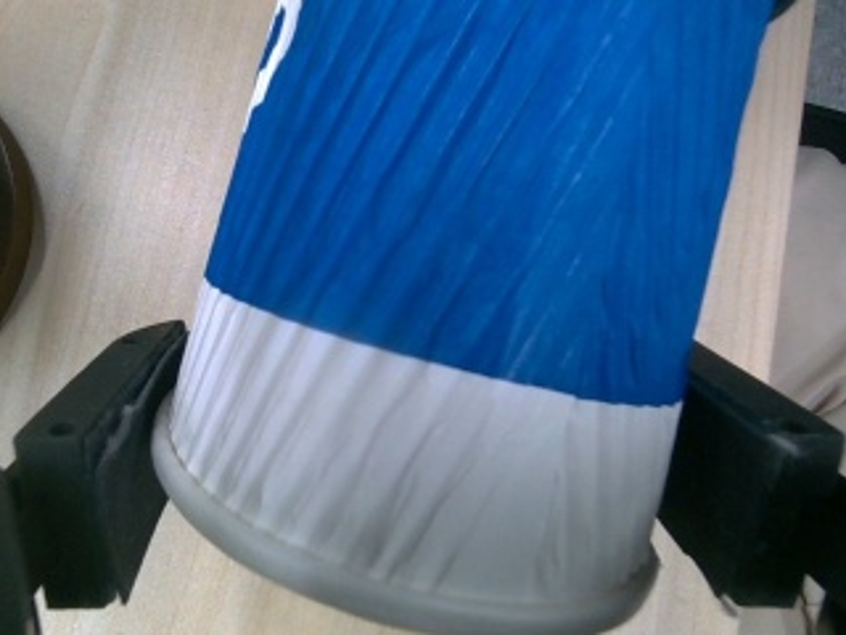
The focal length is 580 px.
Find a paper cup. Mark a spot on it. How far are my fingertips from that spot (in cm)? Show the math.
Where the fingertips would meet: pixel (390, 355), depth ≈ 11.4 cm
Paper cup: pixel (416, 422), depth ≈ 5.8 cm
Forward = object depth - fingertip depth = 5.8 - 11.4 = -5.6 cm
Right of the fingertips ≈ -0.2 cm
Down from the fingertips ≈ 0.3 cm
Straight-line distance = √(forward² + right² + down²) = √((-5.6)² + (-0.2)² + 0.3²) = 5.6 cm
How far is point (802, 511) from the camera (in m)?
0.066
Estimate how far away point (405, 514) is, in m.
0.058
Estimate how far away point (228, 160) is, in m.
0.173
